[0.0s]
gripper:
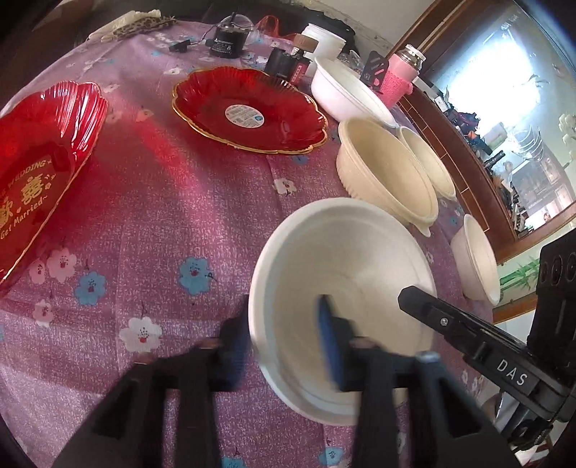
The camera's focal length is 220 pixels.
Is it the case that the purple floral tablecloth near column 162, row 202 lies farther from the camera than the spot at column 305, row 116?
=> no
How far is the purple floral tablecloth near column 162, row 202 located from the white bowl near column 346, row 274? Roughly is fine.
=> about 5 in
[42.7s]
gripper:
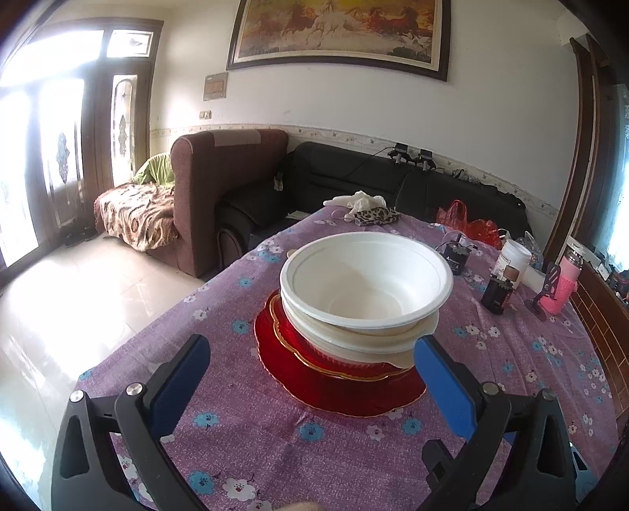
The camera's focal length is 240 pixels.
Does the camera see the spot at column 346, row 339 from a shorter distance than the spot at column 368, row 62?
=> yes
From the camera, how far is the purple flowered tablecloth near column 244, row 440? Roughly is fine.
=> about 7 in
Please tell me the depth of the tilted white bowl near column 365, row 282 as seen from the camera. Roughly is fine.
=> about 10 in
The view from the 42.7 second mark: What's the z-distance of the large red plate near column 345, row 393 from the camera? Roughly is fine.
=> about 7 in
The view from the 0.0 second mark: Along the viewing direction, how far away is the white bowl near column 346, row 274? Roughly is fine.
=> about 6 in
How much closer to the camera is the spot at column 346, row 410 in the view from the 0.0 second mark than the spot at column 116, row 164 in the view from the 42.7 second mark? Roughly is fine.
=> 76 in
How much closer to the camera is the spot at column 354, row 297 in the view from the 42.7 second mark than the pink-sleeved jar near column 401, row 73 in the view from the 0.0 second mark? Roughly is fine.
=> 2 in
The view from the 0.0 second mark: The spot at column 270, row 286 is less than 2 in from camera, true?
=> no
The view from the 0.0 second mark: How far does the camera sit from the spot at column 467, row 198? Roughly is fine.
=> about 29 in
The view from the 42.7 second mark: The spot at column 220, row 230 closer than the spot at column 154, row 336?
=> no
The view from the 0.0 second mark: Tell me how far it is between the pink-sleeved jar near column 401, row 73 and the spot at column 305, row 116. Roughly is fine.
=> about 12 in
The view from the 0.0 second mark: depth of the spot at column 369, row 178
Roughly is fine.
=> about 7 in
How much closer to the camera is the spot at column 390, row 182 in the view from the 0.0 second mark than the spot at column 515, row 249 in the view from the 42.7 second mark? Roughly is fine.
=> 6 in
